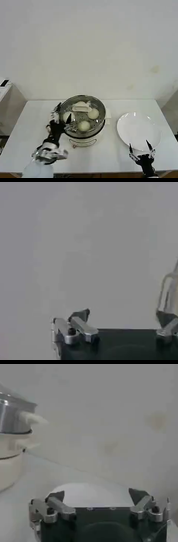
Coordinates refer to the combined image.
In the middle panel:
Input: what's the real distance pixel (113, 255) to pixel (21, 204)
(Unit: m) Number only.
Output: 0.371
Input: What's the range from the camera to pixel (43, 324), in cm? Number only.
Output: 61.3
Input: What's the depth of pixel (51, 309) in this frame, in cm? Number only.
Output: 61.2
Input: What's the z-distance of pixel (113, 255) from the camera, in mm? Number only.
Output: 594
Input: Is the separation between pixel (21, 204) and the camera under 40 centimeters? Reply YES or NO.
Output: NO
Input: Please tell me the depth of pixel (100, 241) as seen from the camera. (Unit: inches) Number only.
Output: 23.8
